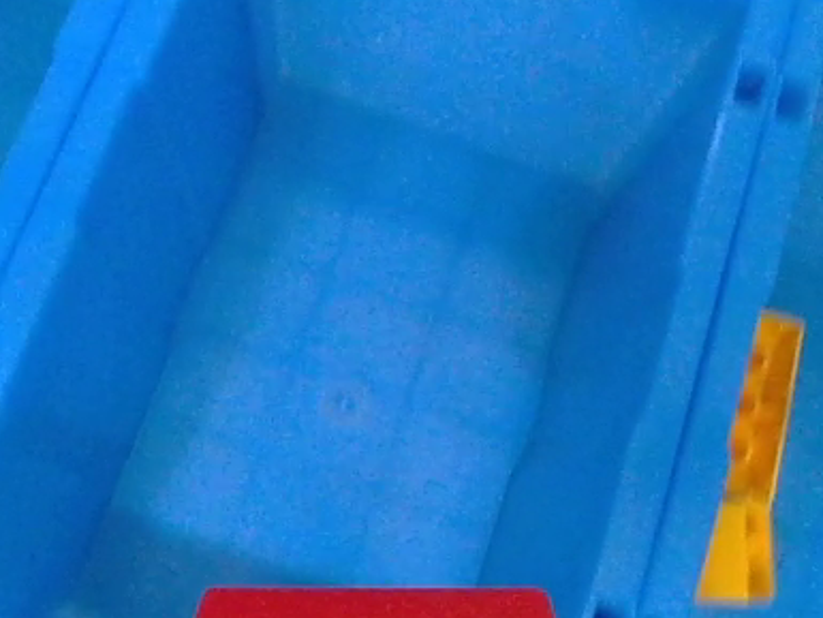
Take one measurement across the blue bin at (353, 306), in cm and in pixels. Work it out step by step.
Physical size ~ 15.1 cm
Opposite edges: (28, 225), (687, 400)
Size in pixels = sqrt((687 - 28)**2 + (400 - 225)**2) = 682 px
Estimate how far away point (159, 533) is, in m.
0.279
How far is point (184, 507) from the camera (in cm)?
28.1
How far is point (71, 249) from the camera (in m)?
0.187
